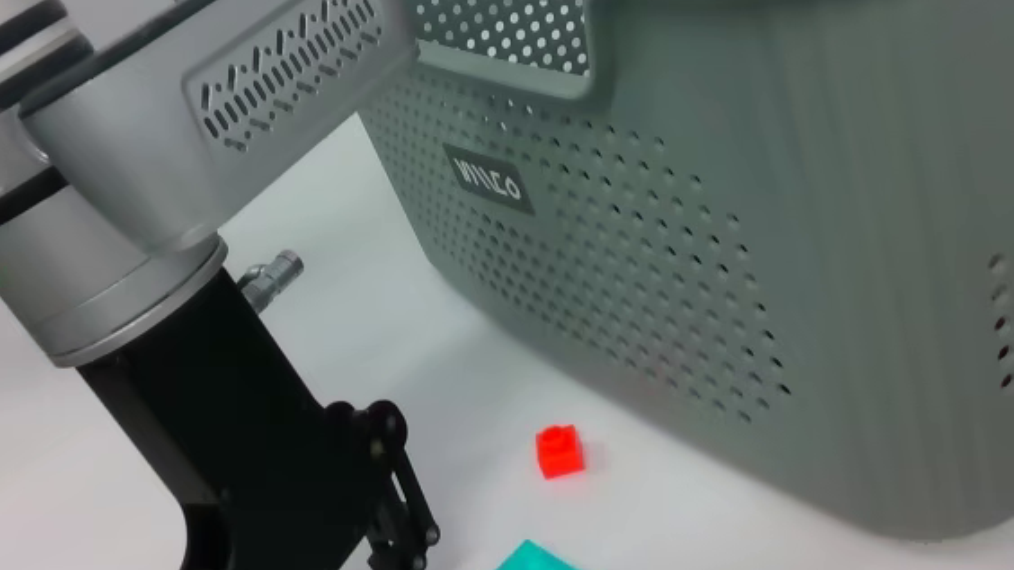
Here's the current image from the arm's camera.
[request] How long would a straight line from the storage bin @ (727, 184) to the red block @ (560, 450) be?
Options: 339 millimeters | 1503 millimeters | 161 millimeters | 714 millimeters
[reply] 161 millimeters
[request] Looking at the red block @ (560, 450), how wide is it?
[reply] 18 millimeters
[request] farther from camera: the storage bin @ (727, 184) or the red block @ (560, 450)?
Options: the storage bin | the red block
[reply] the red block
